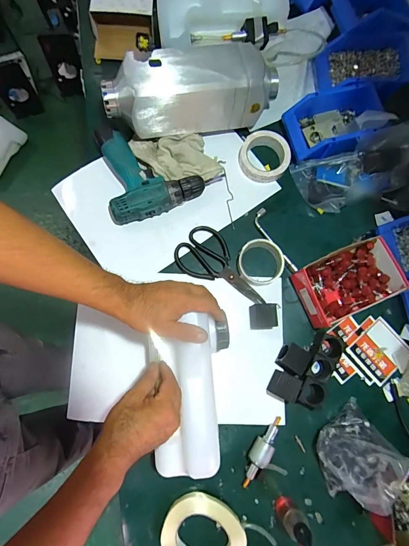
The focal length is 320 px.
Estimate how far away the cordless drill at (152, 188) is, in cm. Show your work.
Opposite edges: (95, 131), (212, 180)
Physical size ≈ 25.3 cm
Size in pixels = √((212 − 95)² + (180 − 131)²) = 127 px
Depth = focal length × physical size / size in pixels = 320 × 25.3 / 127 = 63.7 cm
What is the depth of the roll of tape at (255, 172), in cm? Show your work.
Opposite edges: (238, 156), (291, 156)
Physical size ≈ 11.0 cm
Size in pixels = 291 − 238 = 53 px
Depth = focal length × physical size / size in pixels = 320 × 11.0 / 53 = 66.4 cm
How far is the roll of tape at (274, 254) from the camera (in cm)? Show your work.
Opposite edges: (237, 262), (285, 262)
Physical size ≈ 9.1 cm
Size in pixels = 285 − 237 = 48 px
Depth = focal length × physical size / size in pixels = 320 × 9.1 / 48 = 60.7 cm
